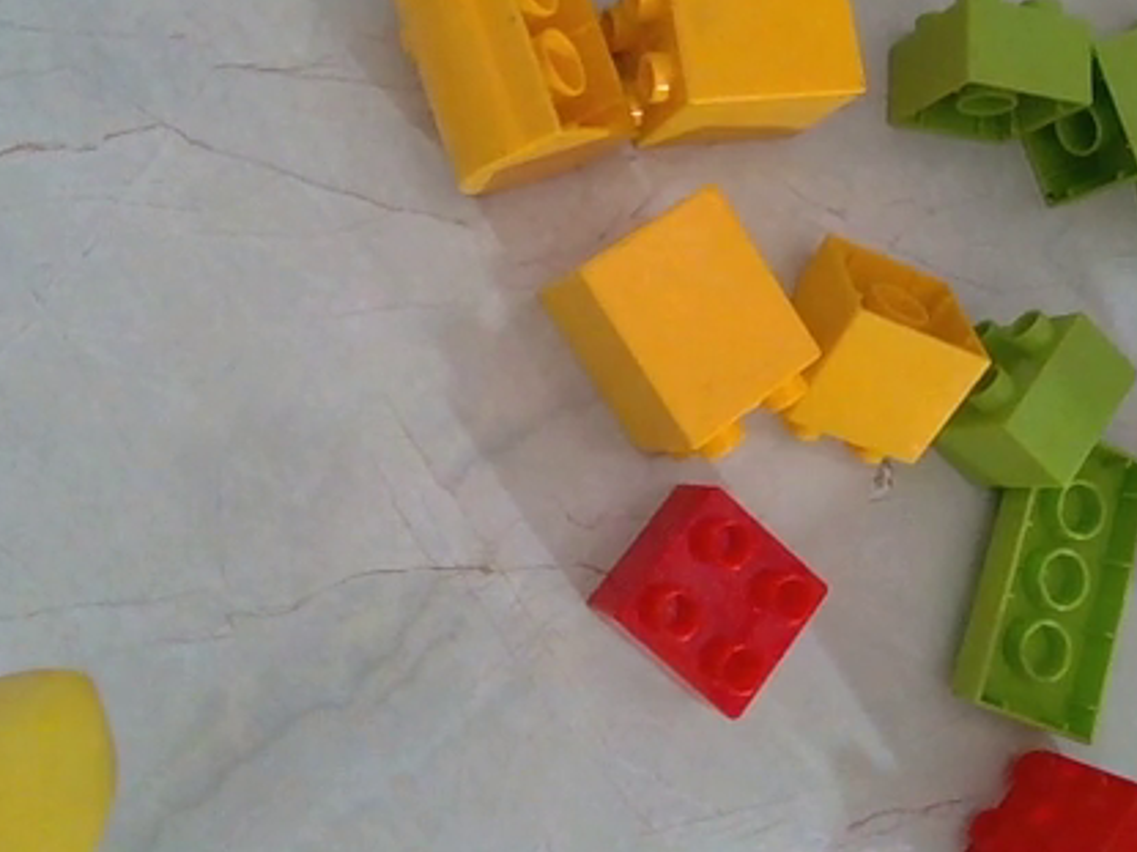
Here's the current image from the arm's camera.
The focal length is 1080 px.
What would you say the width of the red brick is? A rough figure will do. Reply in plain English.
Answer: About 35 mm, judging by the image.
